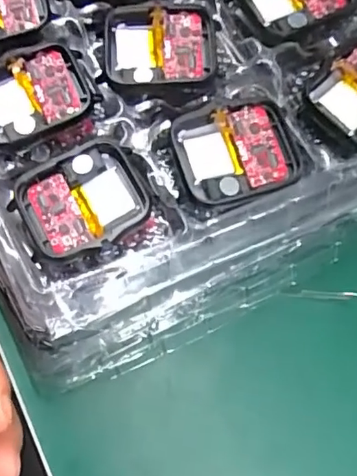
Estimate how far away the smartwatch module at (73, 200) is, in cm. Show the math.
Edge pixels: (27, 228), (136, 174)
Actual size ≈ 4.4 cm
Size in pixels = √((136 - 27)² + (228 - 174)²) = 122 px
Focal length ≈ 520 px
Distance = focal length · actual size / size in pixels = 520 · 4.4 / 122 = 18.8 cm
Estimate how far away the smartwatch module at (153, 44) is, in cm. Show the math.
Edge pixels: (104, 44), (213, 44)
Actual size ≈ 4.3 cm
Size in pixels = 213 - 104 = 109 px
Distance = focal length · actual size / size in pixels = 520 · 4.3 / 109 = 20.5 cm
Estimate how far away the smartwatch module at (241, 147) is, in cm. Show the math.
Edge pixels: (181, 170), (284, 133)
Actual size ≈ 4.0 cm
Size in pixels = √((284 - 181)² + (170 - 133)²) = 109 px
Distance = focal length · actual size / size in pixels = 520 · 4.0 / 109 = 19.1 cm
